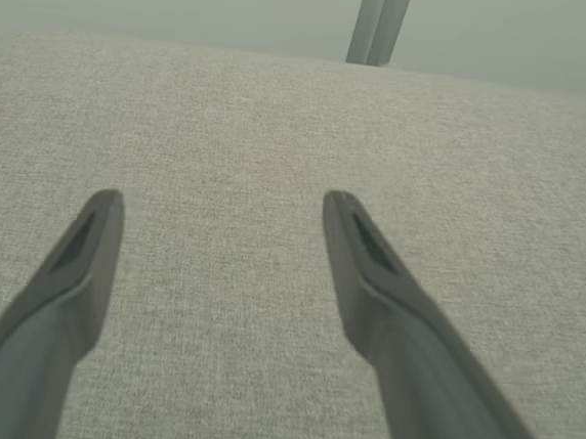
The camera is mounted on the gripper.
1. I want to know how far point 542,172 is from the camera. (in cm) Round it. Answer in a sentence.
The z-distance from the camera to point 542,172 is 32 centimetres.
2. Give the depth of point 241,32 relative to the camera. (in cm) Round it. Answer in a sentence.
The camera is separated from point 241,32 by 69 centimetres.
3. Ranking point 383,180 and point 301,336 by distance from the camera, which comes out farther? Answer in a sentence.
For point 383,180 versus point 301,336, the deeper object is point 383,180.
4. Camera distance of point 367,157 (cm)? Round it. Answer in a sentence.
Point 367,157 has a depth from the camera of 30 centimetres.
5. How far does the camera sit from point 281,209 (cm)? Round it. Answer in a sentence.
The camera sees point 281,209 at a depth of 25 centimetres.
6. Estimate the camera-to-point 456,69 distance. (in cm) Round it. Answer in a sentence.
The z-distance from the camera to point 456,69 is 77 centimetres.
